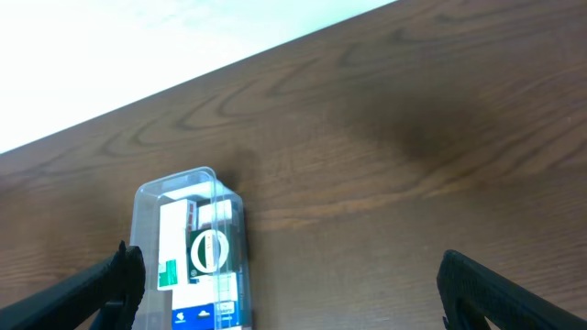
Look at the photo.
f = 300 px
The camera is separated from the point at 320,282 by 39.1 cm.
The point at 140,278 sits 9.4 cm from the camera.
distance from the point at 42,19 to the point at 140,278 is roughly 56.9 cm
